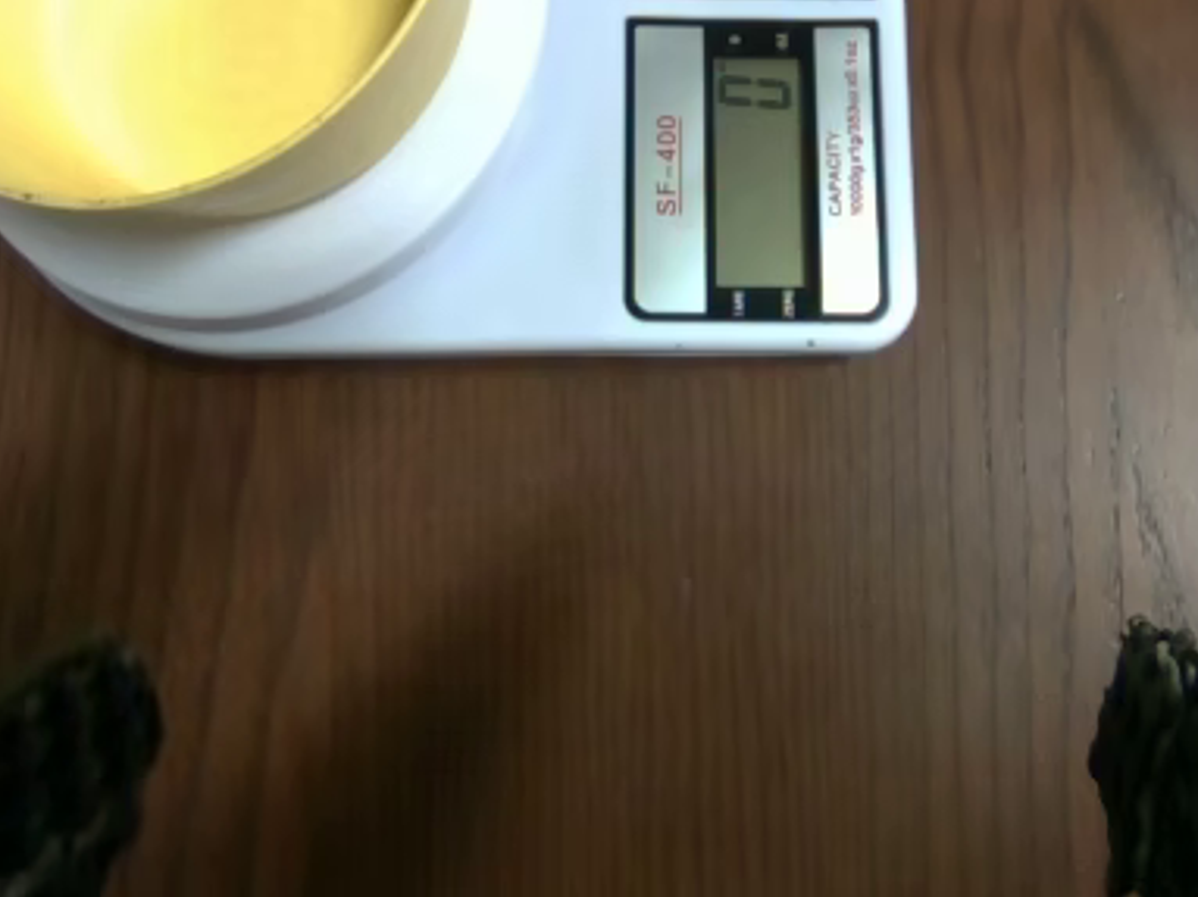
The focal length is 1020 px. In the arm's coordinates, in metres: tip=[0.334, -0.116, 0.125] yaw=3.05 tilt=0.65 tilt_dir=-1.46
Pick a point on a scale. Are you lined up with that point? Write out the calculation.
Scale: pixel (636, 201)
Spot straight below the gripper: (717, 600)
Gap right in the picture ≈ -0.016 m
Gap up in the picture ≈ 0.085 m
Picture right, in the arm's axes = (cos(yaw), sin(yaw)) = (cos(3.05), sin(3.05)) = (-0.996, 0.091)
Picture up, in the arm's axes = (-sin(yaw), cos(yaw)) = (-0.091, -0.996)
Move = gap right · picture right + gap up · picture up = -0.016 · (-0.996, 0.091) + 0.085 · (-0.091, -0.996) = (0.008, -0.086) m
New position = tip + move = (0.334, -0.116) + (0.008, -0.086) = (0.342, -0.202) m
Distance to move = √(0.008² + (-0.086)²) = 0.086 m
Lined up (within 0.02 m)? 0.086 ≥ 0.02, so no
